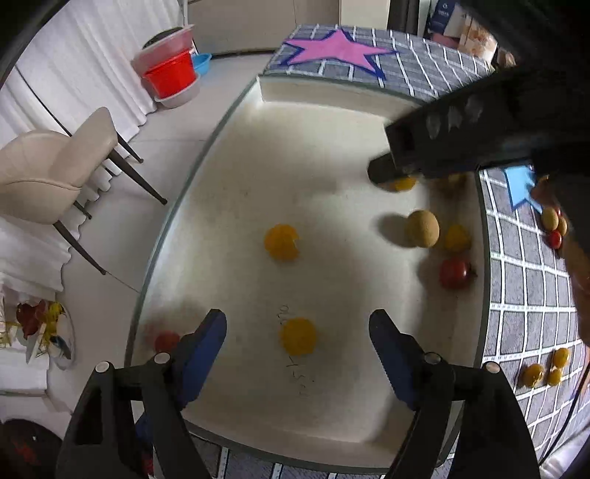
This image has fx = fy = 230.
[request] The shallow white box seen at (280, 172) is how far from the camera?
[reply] The shallow white box seen at (280, 172) sits about 0.171 meters away.
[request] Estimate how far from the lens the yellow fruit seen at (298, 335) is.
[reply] 0.119 meters from the camera.
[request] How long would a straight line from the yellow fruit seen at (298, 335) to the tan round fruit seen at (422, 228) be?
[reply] About 0.101 meters, straight-line.
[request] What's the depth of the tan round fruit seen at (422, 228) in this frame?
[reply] I'd estimate 0.129 meters.
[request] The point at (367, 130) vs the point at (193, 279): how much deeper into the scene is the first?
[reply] Roughly 0.037 meters.
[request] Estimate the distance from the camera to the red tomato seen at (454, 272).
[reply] Close to 0.121 meters.
